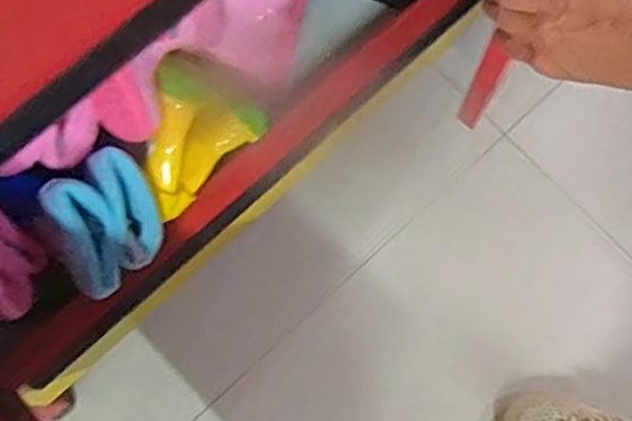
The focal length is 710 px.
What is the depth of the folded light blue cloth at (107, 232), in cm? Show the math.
Endpoints: (48, 180), (118, 288)
Physical size ≈ 13.1 cm
Apparent size = √((118 − 48)² + (288 − 180)²) = 129 px
Depth = focal length × physical size ÷ apparent size = 710 × 13.1 ÷ 129 = 72.1 cm
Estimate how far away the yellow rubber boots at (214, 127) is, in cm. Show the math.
Endpoints: (160, 211), (264, 108)
Physical size ≈ 15.5 cm
Apparent size = √((264 − 160)² + (211 − 108)²) = 146 px
Depth = focal length × physical size ÷ apparent size = 710 × 15.5 ÷ 146 = 75.4 cm
